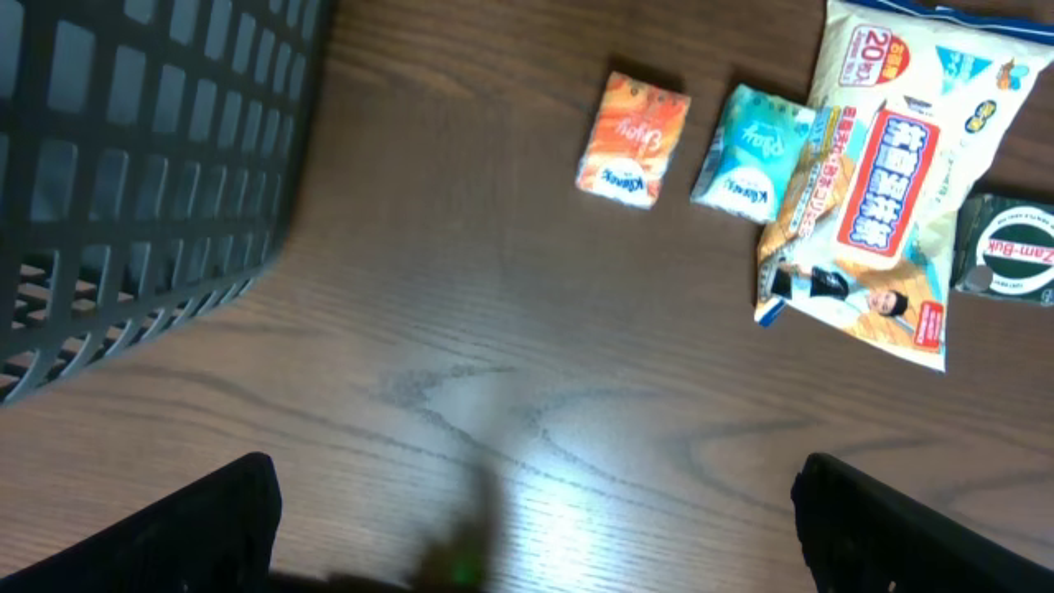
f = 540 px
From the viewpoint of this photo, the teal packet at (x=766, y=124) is 32.5 cm away.
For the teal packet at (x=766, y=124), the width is 5.2 cm.
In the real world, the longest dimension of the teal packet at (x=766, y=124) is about 7.3 cm.
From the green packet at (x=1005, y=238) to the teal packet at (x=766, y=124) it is 17.2 cm.
